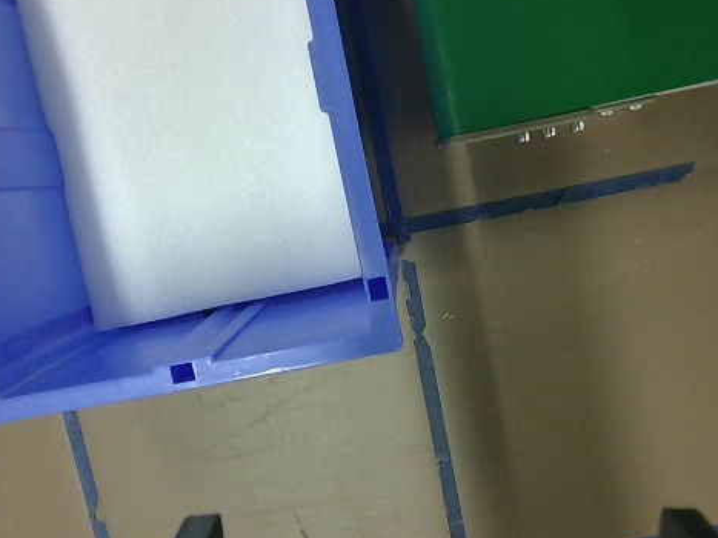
estimated depth of the white foam liner seen at <176, 105> ... 41.3 cm
estimated depth of the point at <626, 464> ... 45.8 cm
estimated depth of the point at <438, 99> ... 37.2 cm
estimated depth of the point at <151, 277> ... 42.7 cm
estimated depth of the point at <6, 96> ... 38.7 cm
estimated depth of the point at <254, 331> ... 37.1 cm
depth of the point at <362, 500> ... 47.7 cm
estimated depth of the point at <40, 426> ... 48.7 cm
